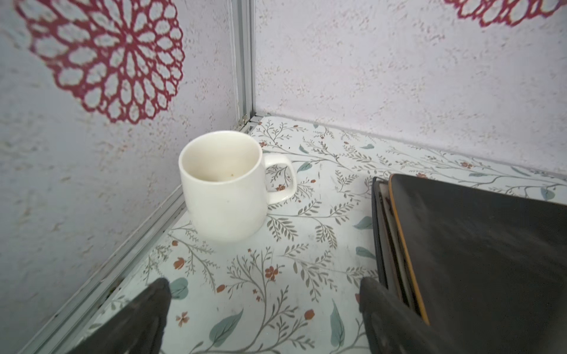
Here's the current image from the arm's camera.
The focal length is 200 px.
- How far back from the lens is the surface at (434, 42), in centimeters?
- 31.2 centimeters from the camera.
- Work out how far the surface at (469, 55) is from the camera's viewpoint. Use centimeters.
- 30.7 centimeters or so.
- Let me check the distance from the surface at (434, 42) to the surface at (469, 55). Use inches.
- 2.1 inches or so.
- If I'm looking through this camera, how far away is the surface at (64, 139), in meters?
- Depth: 0.187 meters.
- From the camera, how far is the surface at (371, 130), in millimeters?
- Maybe 423 millimeters.
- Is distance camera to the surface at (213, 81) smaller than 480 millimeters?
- yes
